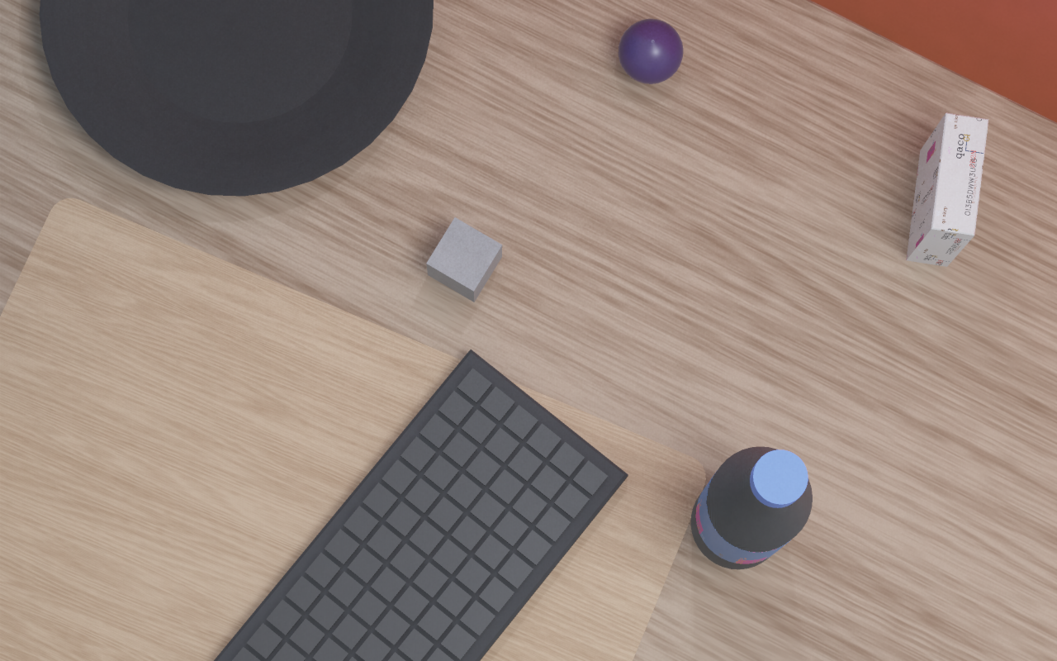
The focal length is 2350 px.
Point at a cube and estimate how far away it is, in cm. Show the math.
Position in the image: (464, 259)
Edge pixels: (448, 286), (480, 232)
Size in the image = √((480 - 448)² + (286 - 232)²) = 63 px
True size ≈ 4.0 cm
Depth = focal length · true size / size in the image = 2350 · 4.0 / 63 = 149.2 cm
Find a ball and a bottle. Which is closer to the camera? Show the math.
Ball: at (651, 51), depth ≈ 152.2 cm
Bottle: at (751, 507), depth ≈ 132.4 cm
Depths: 132.4 < 152.2
Answer: bottle
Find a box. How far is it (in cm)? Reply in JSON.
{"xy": [947, 190], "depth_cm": 145.7}
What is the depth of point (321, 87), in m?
1.554
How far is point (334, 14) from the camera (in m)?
1.563
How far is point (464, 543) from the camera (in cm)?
148.5
